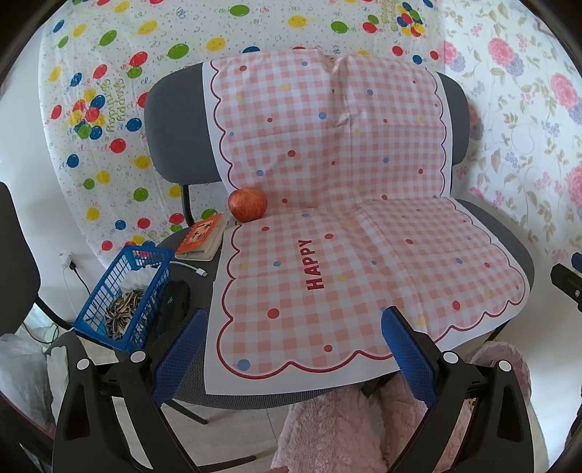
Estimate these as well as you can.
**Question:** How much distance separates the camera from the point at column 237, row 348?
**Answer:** 0.244 metres

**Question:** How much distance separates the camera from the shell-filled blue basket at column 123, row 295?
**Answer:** 0.250 metres

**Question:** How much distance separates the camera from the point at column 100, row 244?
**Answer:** 0.563 metres

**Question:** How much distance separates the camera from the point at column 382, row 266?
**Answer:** 0.320 metres

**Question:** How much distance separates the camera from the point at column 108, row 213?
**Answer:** 0.517 metres

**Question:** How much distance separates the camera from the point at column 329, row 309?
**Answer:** 0.273 metres

